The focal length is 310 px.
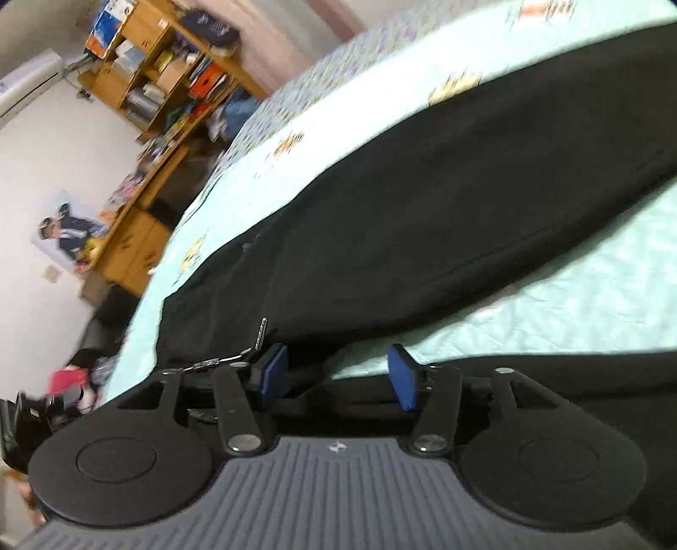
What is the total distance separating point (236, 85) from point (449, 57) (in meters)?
1.926

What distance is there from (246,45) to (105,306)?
1867 millimetres

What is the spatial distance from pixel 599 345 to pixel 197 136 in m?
2.392

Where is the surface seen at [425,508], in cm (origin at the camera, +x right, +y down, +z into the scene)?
(1.4, 3.8, 3.9)

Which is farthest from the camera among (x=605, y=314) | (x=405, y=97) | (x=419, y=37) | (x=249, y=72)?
(x=249, y=72)

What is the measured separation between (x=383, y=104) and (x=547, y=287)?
1.112 feet

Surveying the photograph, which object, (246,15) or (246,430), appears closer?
(246,430)

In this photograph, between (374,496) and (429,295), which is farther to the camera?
(429,295)

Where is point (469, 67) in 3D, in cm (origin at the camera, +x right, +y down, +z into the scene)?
(15.3, -24.1, 28.6)

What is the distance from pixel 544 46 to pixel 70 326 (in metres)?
2.174

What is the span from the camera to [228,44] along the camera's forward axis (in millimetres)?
1631

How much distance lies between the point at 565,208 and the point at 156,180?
1839mm

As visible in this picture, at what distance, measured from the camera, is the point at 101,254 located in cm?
114.6

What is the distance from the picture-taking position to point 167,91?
1.710m

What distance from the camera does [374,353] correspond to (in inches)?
5.97

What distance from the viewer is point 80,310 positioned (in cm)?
140.1

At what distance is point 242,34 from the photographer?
1.629 m

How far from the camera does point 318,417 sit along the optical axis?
0.409 ft

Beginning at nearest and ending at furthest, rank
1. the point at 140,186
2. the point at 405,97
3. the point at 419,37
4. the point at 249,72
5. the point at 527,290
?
1. the point at 527,290
2. the point at 405,97
3. the point at 419,37
4. the point at 140,186
5. the point at 249,72

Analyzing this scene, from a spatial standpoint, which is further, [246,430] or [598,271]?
[598,271]

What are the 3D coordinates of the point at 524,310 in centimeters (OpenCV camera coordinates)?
(8.6, 1.7, 12.7)

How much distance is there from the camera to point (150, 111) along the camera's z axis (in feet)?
5.951

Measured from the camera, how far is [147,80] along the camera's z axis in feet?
5.571
